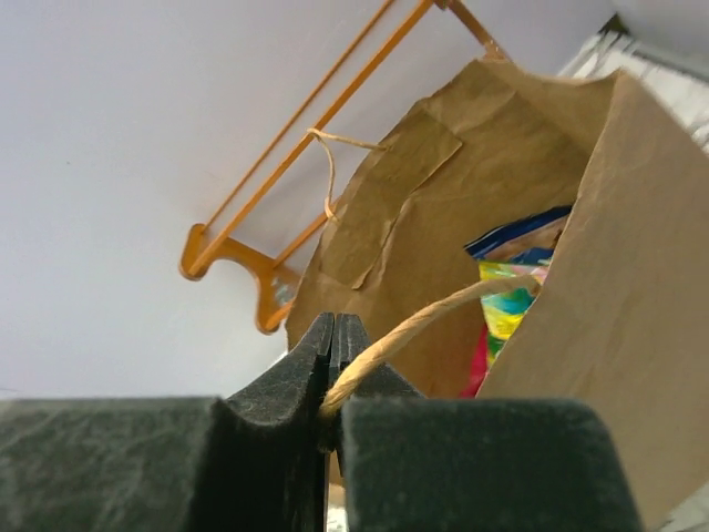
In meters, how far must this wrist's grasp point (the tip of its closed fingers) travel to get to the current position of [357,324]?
0.019

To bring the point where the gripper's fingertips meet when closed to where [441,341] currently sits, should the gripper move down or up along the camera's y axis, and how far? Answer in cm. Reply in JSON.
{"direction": "down", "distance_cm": 4.7}

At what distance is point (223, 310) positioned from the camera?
0.831 m

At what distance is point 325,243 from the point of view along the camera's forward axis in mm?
325

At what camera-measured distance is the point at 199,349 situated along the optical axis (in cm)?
88.8

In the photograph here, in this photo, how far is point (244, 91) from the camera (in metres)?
0.586

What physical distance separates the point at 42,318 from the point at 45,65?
456 mm

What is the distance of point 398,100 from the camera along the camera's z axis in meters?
0.613

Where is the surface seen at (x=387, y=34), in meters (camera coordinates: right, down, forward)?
(0.034, -0.260, 0.483)

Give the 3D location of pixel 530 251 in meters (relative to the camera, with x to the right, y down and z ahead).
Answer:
(0.145, -0.014, 0.362)

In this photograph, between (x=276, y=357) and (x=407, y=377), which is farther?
(x=276, y=357)

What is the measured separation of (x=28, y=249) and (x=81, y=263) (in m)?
0.075

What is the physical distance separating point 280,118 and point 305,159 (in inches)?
2.85

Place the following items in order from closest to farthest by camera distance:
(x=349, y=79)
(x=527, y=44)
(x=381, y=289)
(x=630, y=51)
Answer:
(x=381, y=289) → (x=349, y=79) → (x=630, y=51) → (x=527, y=44)

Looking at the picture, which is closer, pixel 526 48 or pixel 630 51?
pixel 630 51

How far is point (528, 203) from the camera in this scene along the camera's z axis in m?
0.348

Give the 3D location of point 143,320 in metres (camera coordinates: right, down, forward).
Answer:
(-0.401, 0.099, 0.817)

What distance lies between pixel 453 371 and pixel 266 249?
45.6 cm

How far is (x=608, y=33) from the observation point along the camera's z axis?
2.025ft

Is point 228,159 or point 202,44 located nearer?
point 202,44

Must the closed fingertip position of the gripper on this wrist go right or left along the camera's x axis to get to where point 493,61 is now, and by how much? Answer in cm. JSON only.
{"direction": "right", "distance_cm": 8.5}

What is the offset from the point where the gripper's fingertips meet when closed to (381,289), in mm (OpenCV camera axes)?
(26, -1, 193)

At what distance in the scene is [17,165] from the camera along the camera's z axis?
0.599 metres

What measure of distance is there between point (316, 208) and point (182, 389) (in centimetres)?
53.8

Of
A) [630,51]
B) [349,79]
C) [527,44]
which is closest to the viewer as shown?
[349,79]

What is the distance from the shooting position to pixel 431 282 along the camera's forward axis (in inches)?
14.62

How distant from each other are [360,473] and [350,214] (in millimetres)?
306
